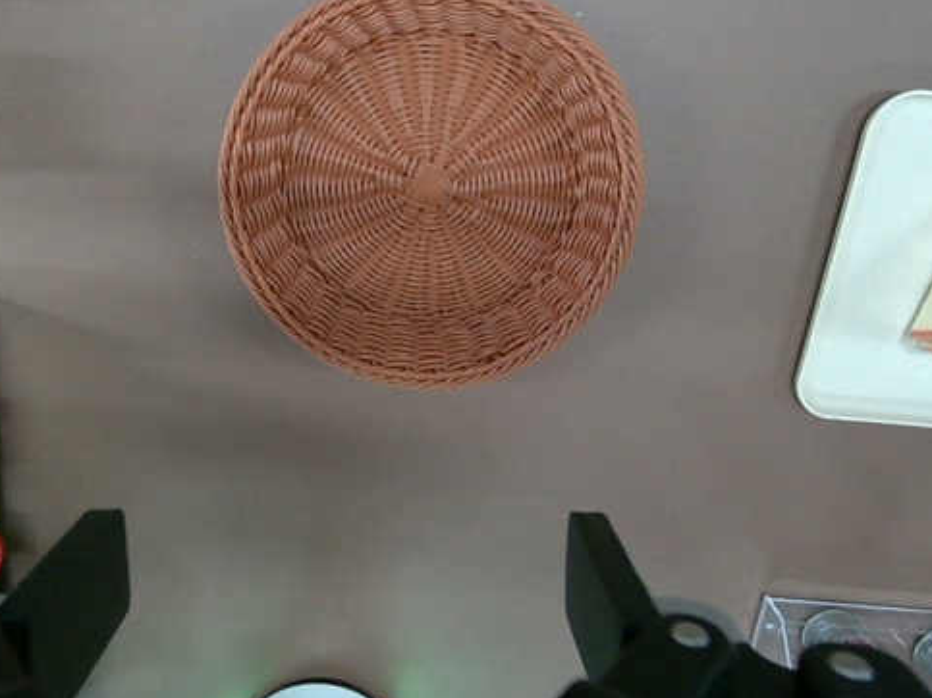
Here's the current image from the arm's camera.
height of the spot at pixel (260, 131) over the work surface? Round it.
4 centimetres
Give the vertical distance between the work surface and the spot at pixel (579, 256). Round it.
4 centimetres
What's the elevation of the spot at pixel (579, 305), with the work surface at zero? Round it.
6 centimetres
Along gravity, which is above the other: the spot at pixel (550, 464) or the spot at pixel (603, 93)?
the spot at pixel (603, 93)
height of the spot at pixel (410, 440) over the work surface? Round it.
0 centimetres
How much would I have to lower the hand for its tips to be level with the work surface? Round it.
43 centimetres
